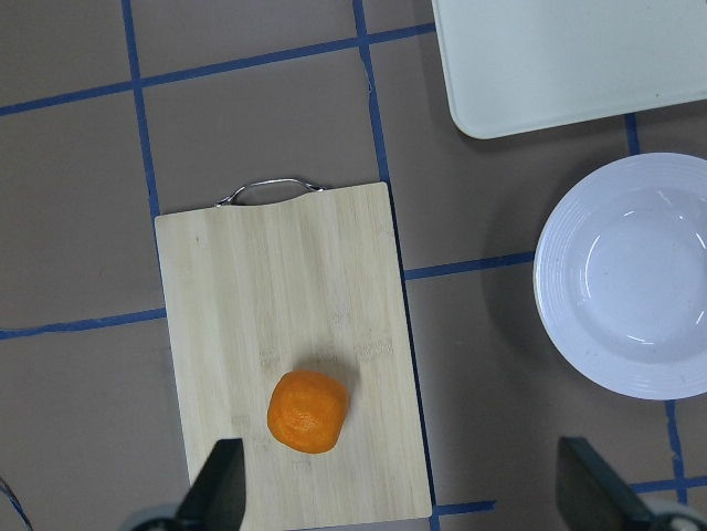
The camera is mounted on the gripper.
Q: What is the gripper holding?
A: Nothing
Q: From the camera, how far is the spot at (309,298)? A rough figure will do. Tell me briefly.
A: Maybe 51 cm.
Q: If I'm looking through this camera, how far away is the spot at (211,32)? A rough figure will do. Tell me briefly.
A: 53 cm.
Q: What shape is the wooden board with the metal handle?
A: Roughly rectangular
Q: The orange seen at (307,413) is how far from the camera? A rough figure will do. Tell me briefly.
A: Maybe 45 cm.
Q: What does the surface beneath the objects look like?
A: Grey-brown, with a grid of blue lines
